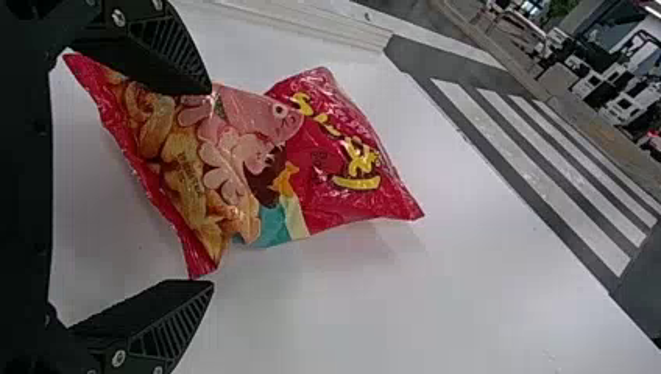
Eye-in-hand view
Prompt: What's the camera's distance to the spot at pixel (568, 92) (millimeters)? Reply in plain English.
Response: Seen from the camera, the spot at pixel (568, 92) lies at a depth of 6800 millimeters.

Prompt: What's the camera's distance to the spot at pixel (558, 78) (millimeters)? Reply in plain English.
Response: Seen from the camera, the spot at pixel (558, 78) lies at a depth of 5630 millimeters.

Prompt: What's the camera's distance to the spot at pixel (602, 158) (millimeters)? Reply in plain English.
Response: Seen from the camera, the spot at pixel (602, 158) lies at a depth of 4867 millimeters.

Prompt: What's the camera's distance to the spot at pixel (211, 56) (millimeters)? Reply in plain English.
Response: Seen from the camera, the spot at pixel (211, 56) lies at a depth of 386 millimeters.

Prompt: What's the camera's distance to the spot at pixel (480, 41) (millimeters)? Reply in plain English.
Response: Seen from the camera, the spot at pixel (480, 41) lies at a depth of 6184 millimeters.

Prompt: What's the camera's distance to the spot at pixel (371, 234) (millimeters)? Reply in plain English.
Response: Seen from the camera, the spot at pixel (371, 234) lies at a depth of 313 millimeters.

